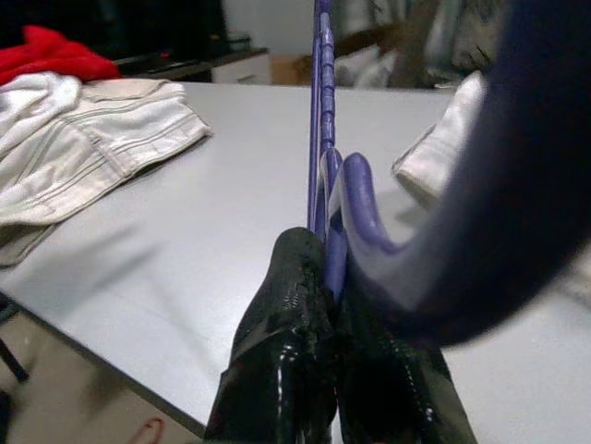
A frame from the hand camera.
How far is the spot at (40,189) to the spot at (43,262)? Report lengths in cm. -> 10
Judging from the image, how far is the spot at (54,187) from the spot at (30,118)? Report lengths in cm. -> 9
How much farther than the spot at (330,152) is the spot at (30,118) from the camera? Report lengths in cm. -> 32
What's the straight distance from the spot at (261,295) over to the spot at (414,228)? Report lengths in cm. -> 27
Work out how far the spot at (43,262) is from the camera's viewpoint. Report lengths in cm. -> 34
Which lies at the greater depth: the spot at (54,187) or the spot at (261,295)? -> spot at (54,187)
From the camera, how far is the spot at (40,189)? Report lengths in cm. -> 40
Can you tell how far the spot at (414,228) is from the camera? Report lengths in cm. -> 32
